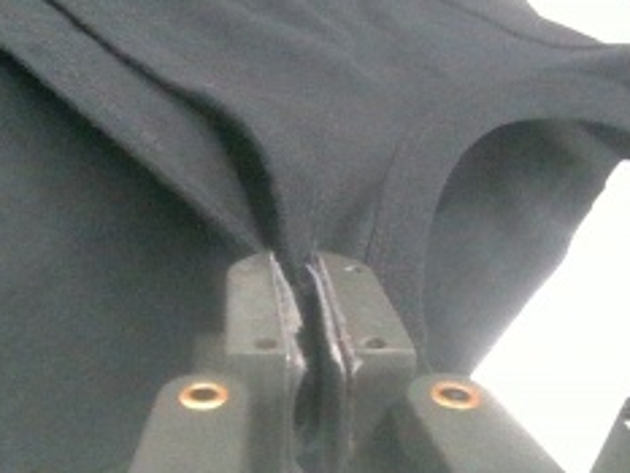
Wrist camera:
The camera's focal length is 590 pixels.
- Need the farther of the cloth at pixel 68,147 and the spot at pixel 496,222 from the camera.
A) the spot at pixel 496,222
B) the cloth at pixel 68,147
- A) the spot at pixel 496,222
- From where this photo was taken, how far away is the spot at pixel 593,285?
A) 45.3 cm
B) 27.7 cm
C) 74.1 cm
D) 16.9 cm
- B) 27.7 cm
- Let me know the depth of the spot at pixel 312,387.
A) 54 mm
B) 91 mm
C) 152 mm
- B) 91 mm
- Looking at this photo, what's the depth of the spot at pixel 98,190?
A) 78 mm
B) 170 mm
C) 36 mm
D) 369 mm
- B) 170 mm
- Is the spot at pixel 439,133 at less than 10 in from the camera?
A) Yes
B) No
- A) Yes
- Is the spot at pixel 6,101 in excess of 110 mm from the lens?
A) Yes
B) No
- A) Yes
